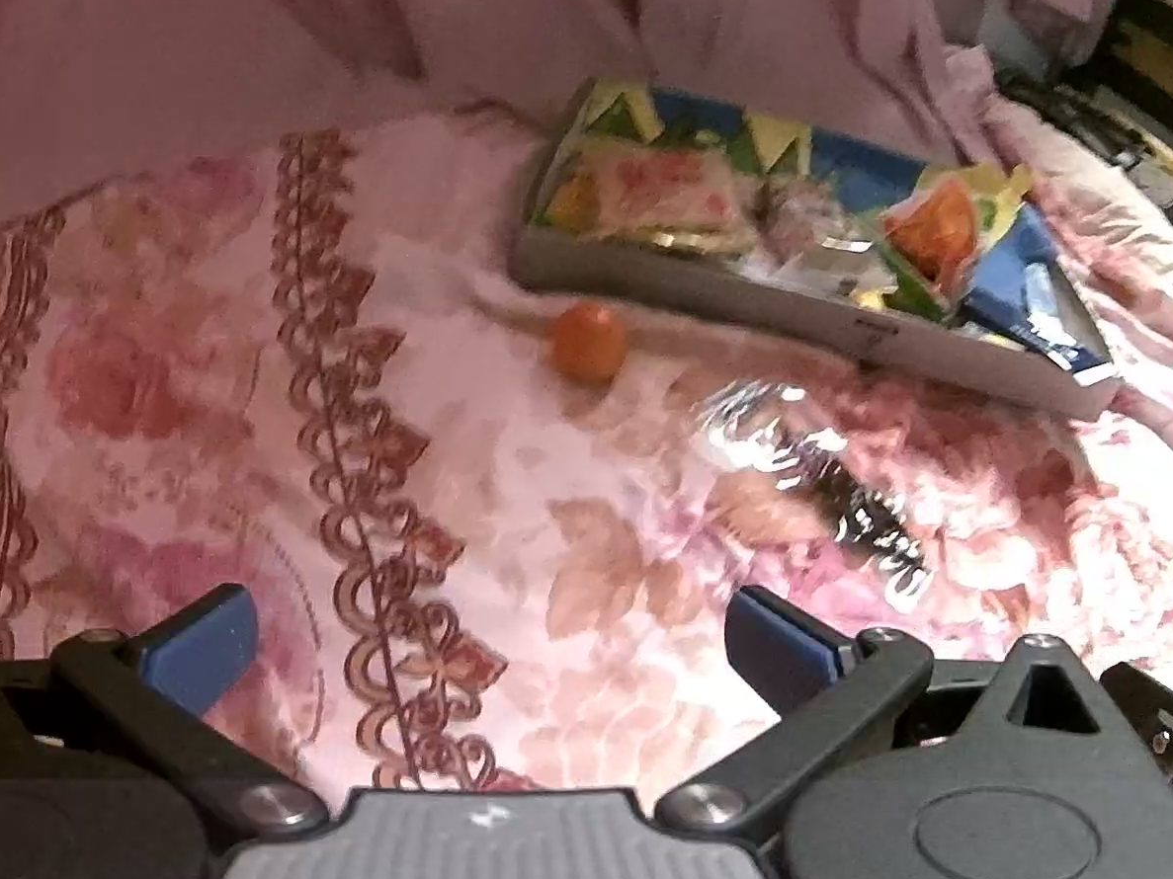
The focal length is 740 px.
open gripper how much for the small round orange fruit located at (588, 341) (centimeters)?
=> 3.3
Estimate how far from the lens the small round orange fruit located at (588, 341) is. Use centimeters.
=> 30.7
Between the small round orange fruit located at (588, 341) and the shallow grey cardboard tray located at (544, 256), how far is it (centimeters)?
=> 6.0
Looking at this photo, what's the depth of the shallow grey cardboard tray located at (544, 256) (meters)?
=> 0.345
